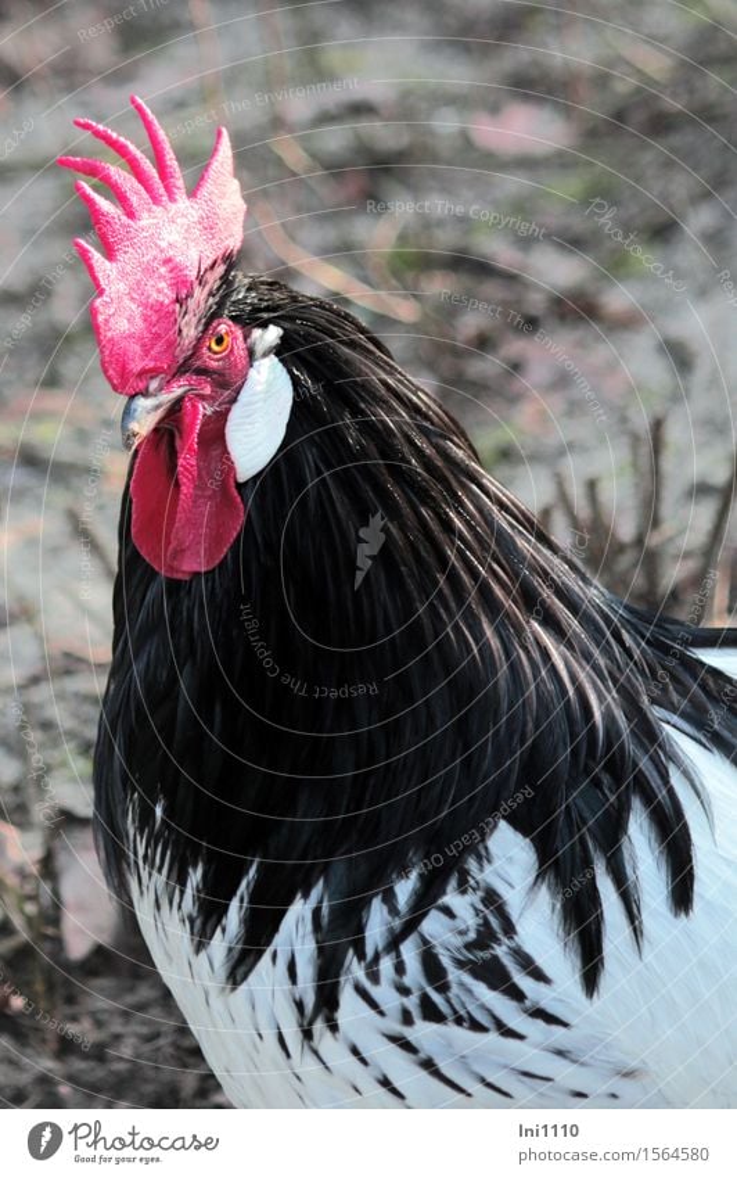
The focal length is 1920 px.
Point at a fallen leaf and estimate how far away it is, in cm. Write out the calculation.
Location: (521, 131)
Opposite edges: (468, 131), (572, 131)
Size in the image = 572 − 468 = 104 px
Real size ≈ 6.0 cm
Distance = focal length × real size ÷ size in the image = 1920 × 6.0 ÷ 104 = 110.8 cm
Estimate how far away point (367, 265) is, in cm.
108.5
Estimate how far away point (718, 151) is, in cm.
109.2
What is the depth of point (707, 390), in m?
1.048
